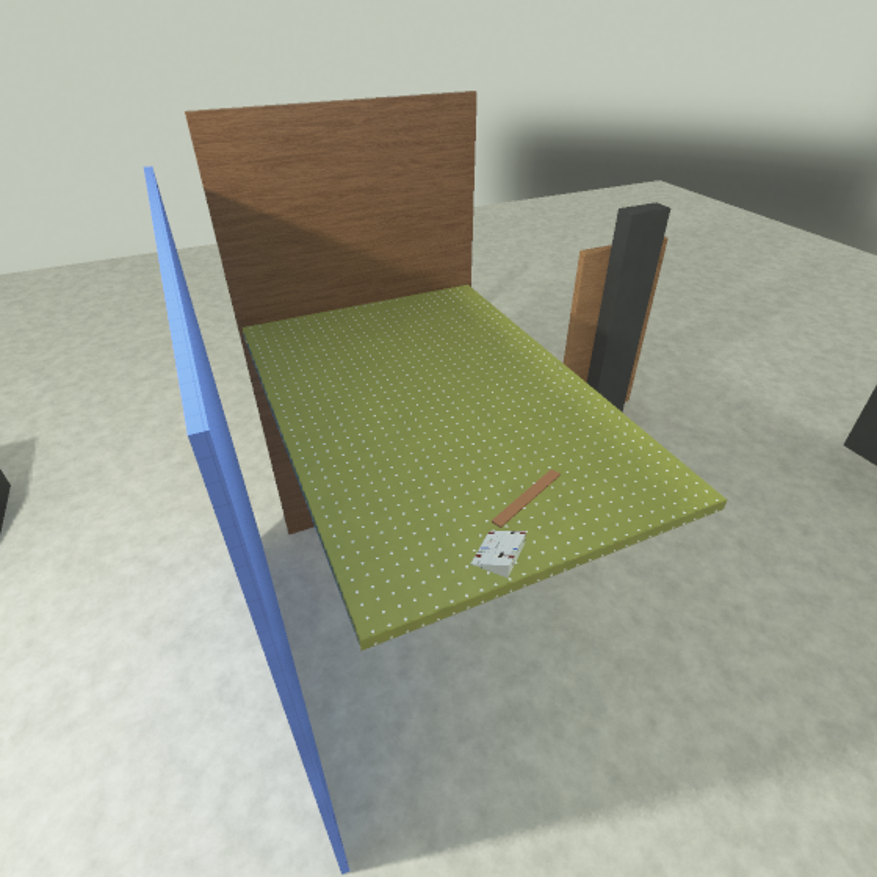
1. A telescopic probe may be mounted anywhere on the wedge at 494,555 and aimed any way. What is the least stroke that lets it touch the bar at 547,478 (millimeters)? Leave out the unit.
15
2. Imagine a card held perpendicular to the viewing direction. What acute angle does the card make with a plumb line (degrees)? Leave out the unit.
38
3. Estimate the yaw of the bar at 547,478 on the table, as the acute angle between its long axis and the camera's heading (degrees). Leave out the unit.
43
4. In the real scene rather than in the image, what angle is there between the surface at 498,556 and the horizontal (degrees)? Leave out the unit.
26
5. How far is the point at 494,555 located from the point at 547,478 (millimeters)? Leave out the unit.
243
